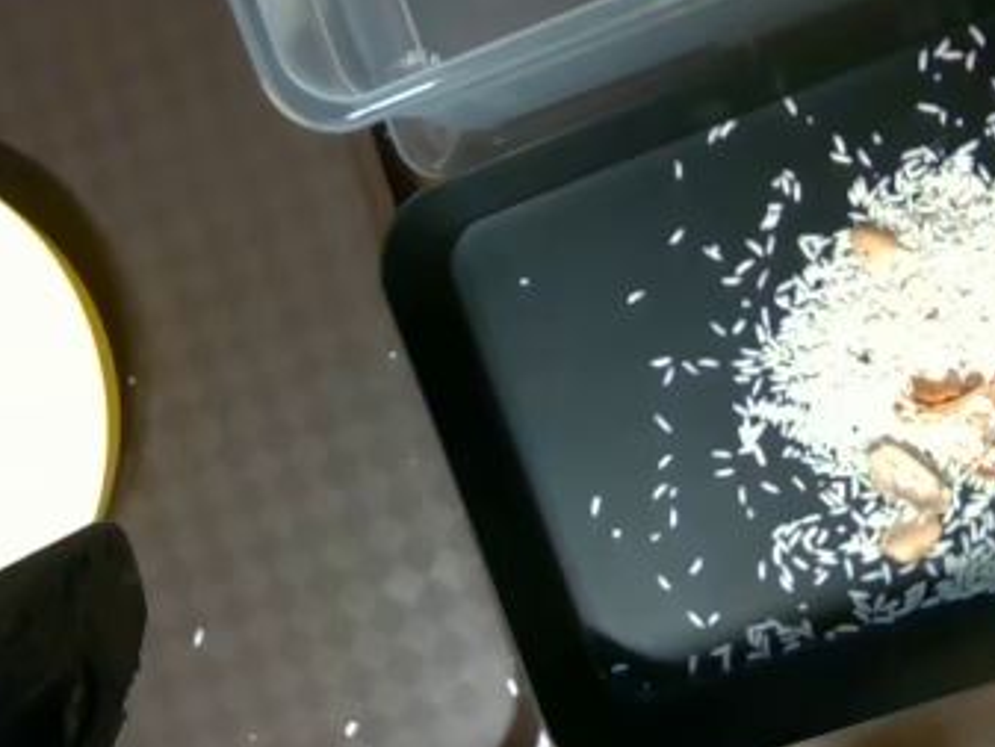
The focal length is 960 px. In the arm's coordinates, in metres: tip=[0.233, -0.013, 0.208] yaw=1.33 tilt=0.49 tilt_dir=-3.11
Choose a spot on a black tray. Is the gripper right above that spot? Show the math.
Black tray: at (642, 736)
Spot straight below the gripper: (702, 395)
Error right in the image ≈ -0.017 m
Error up in the image ≈ -0.105 m
Image right, in the arm's axes = (cos(yaw), sin(yaw)) = (cos(1.33), sin(1.33)) = (0.238, 0.971)
Image up, in the arm's axes = (-sin(yaw), cos(yaw)) = (-0.971, 0.238)
Move = error right × image right + error up × image up = -0.017 × (0.238, 0.971) + (-0.105) × (-0.971, 0.238) = (0.098, -0.041) m
Target = tip + move = (0.233, -0.013) + (0.098, -0.041) = (0.331, -0.054) m
Distance to move = √(0.098² + (-0.041)²) = 0.106 m
Lined up (within 0.02 m)? 0.106 ≥ 0.02, so no
